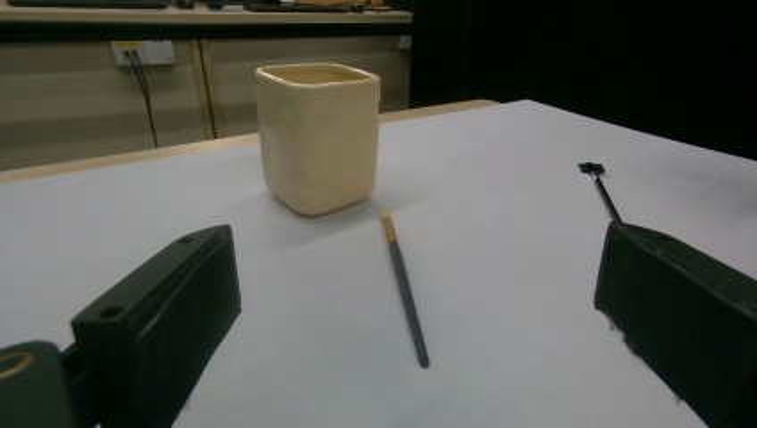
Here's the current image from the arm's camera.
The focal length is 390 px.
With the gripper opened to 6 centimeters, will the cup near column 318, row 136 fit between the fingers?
no
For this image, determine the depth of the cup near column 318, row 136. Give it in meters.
about 0.288 meters
